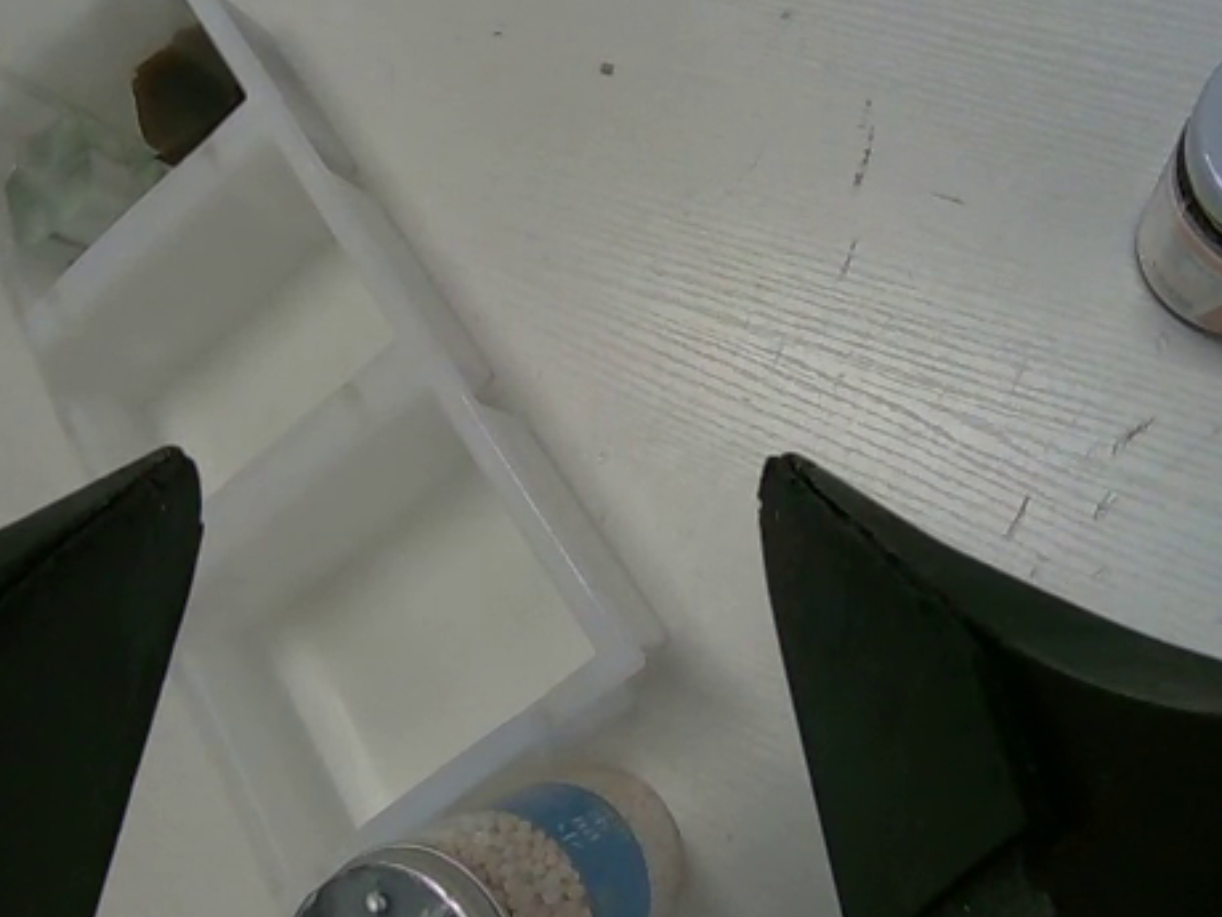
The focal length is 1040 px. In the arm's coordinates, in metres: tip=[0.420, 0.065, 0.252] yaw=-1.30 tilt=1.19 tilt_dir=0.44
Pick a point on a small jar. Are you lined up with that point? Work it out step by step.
Small jar: at (551, 883)
Spot straight below the gripper: (771, 570)
Gap right in the image: about -0.043 m
Gap up in the image: about -0.085 m
Image right, in the arm's axes = (cos(yaw), sin(yaw)) = (cos(-1.30), sin(-1.30)) = (0.267, -0.964)
Image up, in the arm's axes = (-sin(yaw), cos(yaw)) = (0.964, 0.267)
Move = gap right * image right + gap up * image up = -0.043 * (0.267, -0.964) + (-0.085) * (0.964, 0.267) = (-0.093, 0.019) m
Goal = tip + move = (0.420, 0.065) + (-0.093, 0.019) = (0.327, 0.084) m
Length of the move = sqrt((-0.093)^2 + 0.019^2) = 0.095 m
Lined up (within 0.02 m)? 0.095 >= 0.02, so no
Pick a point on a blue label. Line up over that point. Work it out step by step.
Blue label: at (572, 817)
Spot straight below the gripper: (771, 570)
Gap right in the image: about -0.051 m
Gap up in the image: about -0.074 m
Image right, in the arm's axes = (cos(yaw), sin(yaw)) = (cos(-1.30), sin(-1.30)) = (0.267, -0.964)
Image up, in the arm's axes = (-sin(yaw), cos(yaw)) = (0.964, 0.267)
Move = gap right * image right + gap up * image up = -0.051 * (0.267, -0.964) + (-0.074) * (0.964, 0.267) = (-0.085, 0.029) m
Goal = tip + move = (0.420, 0.065) + (-0.085, 0.029) = (0.335, 0.094) m
Length of the move = sqrt((-0.085)^2 + 0.029^2) = 0.090 m
Already lined up (within 0.02 m)? 0.090 >= 0.02, so no
